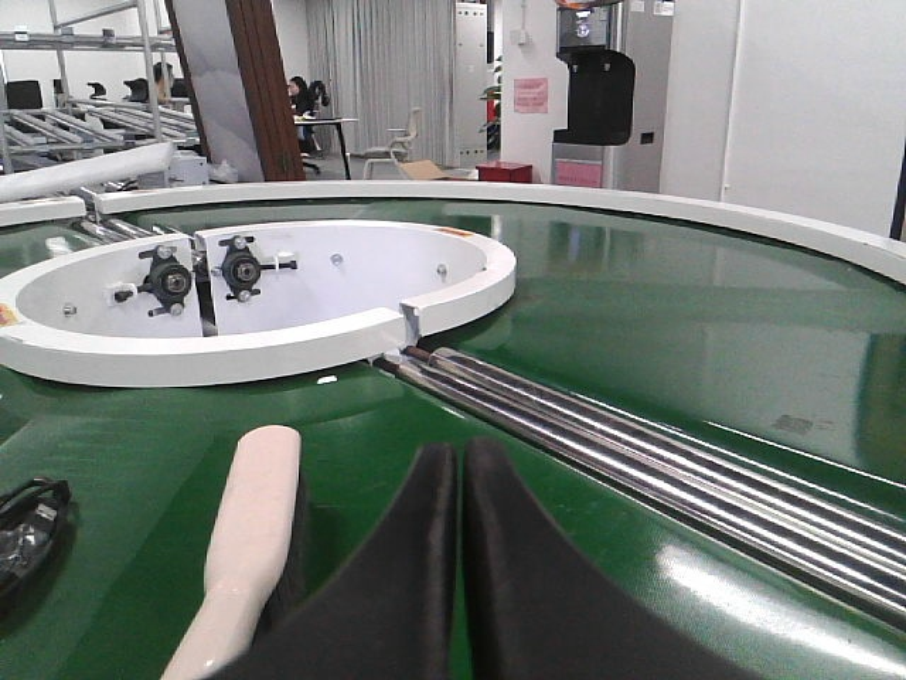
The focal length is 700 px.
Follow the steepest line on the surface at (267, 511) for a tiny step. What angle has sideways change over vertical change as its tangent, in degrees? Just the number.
83
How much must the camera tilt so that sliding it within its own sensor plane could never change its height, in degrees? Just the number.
70
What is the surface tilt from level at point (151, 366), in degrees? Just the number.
88
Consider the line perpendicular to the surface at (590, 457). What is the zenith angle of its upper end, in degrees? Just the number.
0
